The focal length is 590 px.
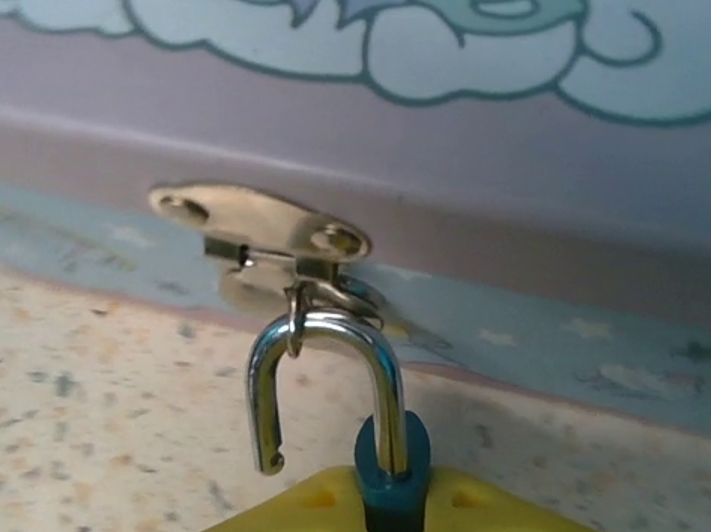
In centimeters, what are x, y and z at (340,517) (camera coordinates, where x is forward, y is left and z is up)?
(7.4, 0.2, -3.2)

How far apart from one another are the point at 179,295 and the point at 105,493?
1.62 inches

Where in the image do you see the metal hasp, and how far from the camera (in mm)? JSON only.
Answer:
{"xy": [266, 226], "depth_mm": 62}

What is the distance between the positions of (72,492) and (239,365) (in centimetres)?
3.9

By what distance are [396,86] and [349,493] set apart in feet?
0.186

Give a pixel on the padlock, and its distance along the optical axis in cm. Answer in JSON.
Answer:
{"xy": [390, 462], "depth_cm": 8.0}

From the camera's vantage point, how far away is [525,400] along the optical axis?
4.40 inches

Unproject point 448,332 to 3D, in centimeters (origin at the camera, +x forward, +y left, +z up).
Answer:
(8.1, -1.3, -0.9)

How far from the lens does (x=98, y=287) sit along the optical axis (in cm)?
11.8

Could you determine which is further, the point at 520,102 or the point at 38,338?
the point at 38,338

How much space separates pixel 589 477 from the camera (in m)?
0.105

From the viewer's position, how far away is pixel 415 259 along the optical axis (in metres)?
0.060

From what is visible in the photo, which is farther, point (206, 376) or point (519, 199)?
point (206, 376)

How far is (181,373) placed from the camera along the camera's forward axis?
0.395ft

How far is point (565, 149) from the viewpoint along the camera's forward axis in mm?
47

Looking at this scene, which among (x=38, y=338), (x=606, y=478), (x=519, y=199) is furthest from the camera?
(x=38, y=338)

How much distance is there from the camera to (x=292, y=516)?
0.075 meters

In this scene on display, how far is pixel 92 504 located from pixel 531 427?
0.084m

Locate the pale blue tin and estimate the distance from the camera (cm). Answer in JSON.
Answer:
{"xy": [402, 8], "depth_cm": 5.4}

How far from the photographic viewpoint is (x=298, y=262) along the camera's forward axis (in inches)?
2.74
